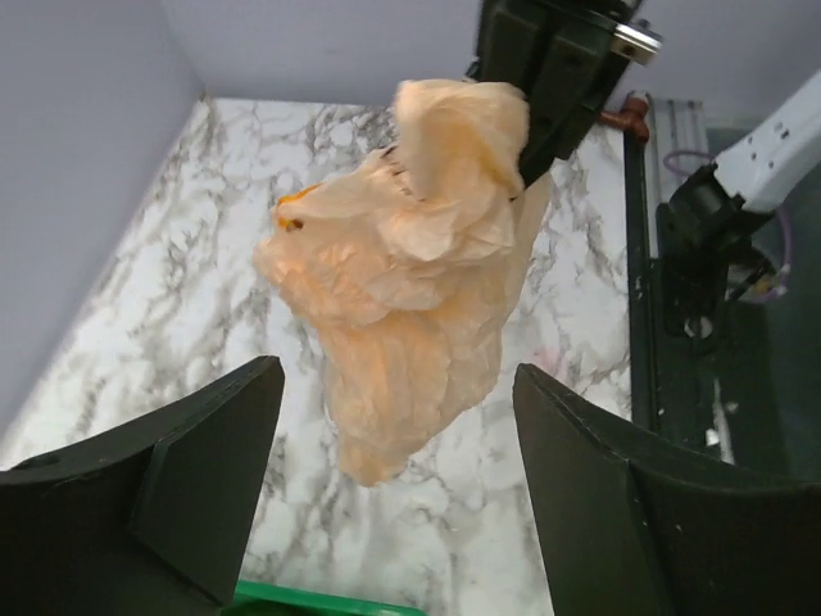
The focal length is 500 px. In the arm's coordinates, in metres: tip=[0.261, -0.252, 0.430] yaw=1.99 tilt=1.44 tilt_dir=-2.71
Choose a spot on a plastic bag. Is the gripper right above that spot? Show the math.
Plastic bag: at (400, 256)
Spot straight below the gripper: (446, 552)
Error right in the image: about -0.001 m
Error up in the image: about 0.063 m
Image right, in the arm's axes = (cos(yaw), sin(yaw)) = (cos(1.99), sin(1.99)) = (-0.407, 0.913)
Image up, in the arm's axes = (-sin(yaw), cos(yaw)) = (-0.913, -0.407)
Move = error right * image right + error up * image up = -0.001 * (-0.407, 0.913) + 0.063 * (-0.913, -0.407) = (-0.057, -0.027) m
Goal = tip + move = (0.261, -0.252) + (-0.057, -0.027) = (0.204, -0.279) m
Distance to move = sqrt((-0.057)^2 + (-0.027)^2) = 0.063 m
Lined up (within 0.02 m)? 0.063 >= 0.02, so no
